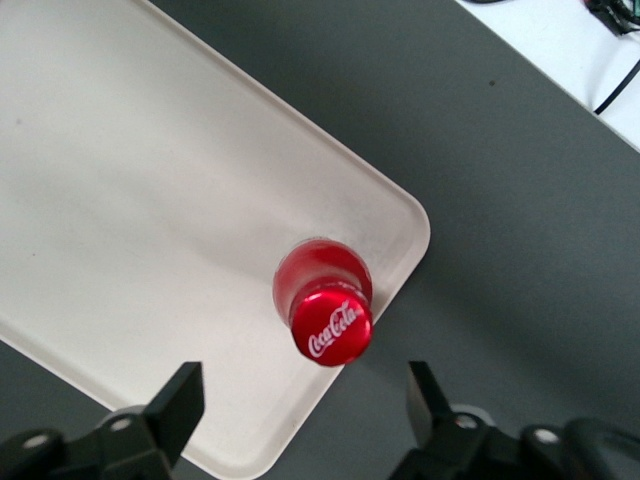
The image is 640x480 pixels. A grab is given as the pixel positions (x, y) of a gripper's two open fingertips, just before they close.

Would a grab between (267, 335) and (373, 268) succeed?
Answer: Yes

